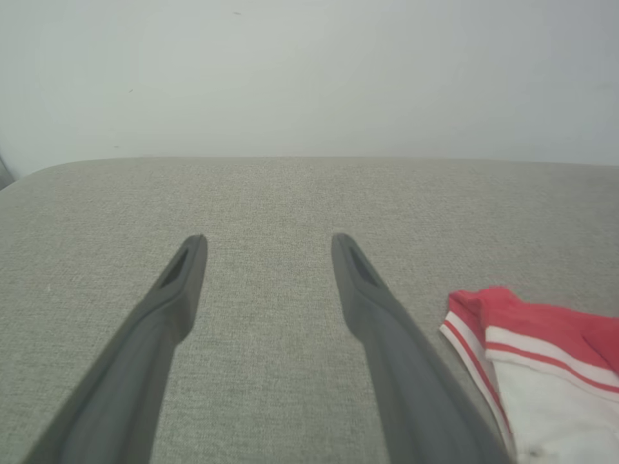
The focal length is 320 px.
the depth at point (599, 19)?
19.7 in.
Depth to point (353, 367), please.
7.3 in.
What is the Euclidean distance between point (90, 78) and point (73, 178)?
11.2 in.
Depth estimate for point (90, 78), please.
20.8 in.
